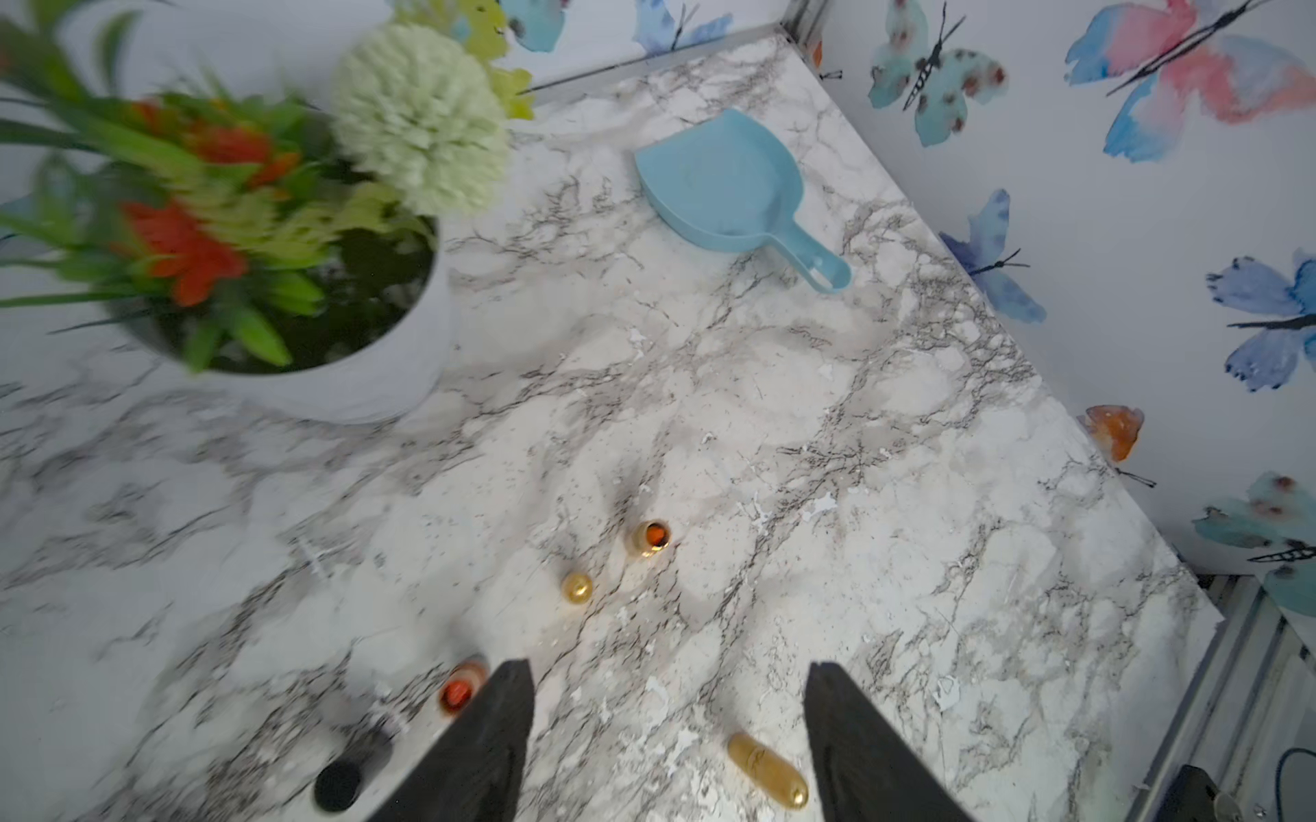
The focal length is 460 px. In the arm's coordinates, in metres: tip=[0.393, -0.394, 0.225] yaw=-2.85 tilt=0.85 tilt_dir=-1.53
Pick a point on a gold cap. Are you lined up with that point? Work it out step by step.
Gold cap: at (576, 587)
Spot straight below the gripper: (572, 626)
Error right in the picture ≈ -0.001 m
Error up in the picture ≈ 0.021 m
Picture right, in the arm's axes = (cos(yaw), sin(yaw)) = (cos(-2.85), sin(-2.85)) = (-0.958, -0.287)
Picture up, in the arm's axes = (-sin(yaw), cos(yaw)) = (0.287, -0.958)
Move = error right × picture right + error up × picture up = -0.001 × (-0.958, -0.287) + 0.021 × (0.287, -0.958) = (0.007, -0.020) m
Target = tip + move = (0.393, -0.394) + (0.007, -0.020) = (0.400, -0.414) m
Length of the move = √(0.007² + (-0.020)²) = 0.021 m
Lined up (within 0.02 m)? 0.021 ≥ 0.02, so no
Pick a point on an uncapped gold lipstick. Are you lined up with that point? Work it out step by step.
Uncapped gold lipstick: at (650, 538)
Spot straight below the gripper: (572, 626)
Error right in the picture ≈ 0.040 m
Error up in the picture ≈ 0.047 m
Picture right, in the arm's axes = (cos(yaw), sin(yaw)) = (cos(-2.85), sin(-2.85)) = (-0.958, -0.287)
Picture up, in the arm's axes = (-sin(yaw), cos(yaw)) = (0.287, -0.958)
Move = error right × picture right + error up × picture up = 0.040 × (-0.958, -0.287) + 0.047 × (0.287, -0.958) = (-0.025, -0.057) m
Target = tip + move = (0.393, -0.394) + (-0.025, -0.057) = (0.368, -0.451) m
Length of the move = √((-0.025)² + (-0.057)²) = 0.062 m
Lined up (within 0.02 m)? 0.062 ≥ 0.02, so no
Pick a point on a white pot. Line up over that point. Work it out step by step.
White pot: at (370, 378)
Spot straight below the gripper: (572, 626)
Error right in the picture ≈ -0.107 m
Error up in the picture ≈ 0.104 m
Picture right, in the arm's axes = (cos(yaw), sin(yaw)) = (cos(-2.85), sin(-2.85)) = (-0.958, -0.287)
Picture up, in the arm's axes = (-sin(yaw), cos(yaw)) = (0.287, -0.958)
Move = error right × picture right + error up × picture up = -0.107 × (-0.958, -0.287) + 0.104 × (0.287, -0.958) = (0.132, -0.069) m
Target = tip + move = (0.393, -0.394) + (0.132, -0.069) = (0.525, -0.463) m
Length of the move = √(0.132² + (-0.069)²) = 0.149 m
Lined up to begin with (within 0.02 m)? 0.149 ≥ 0.02, so no
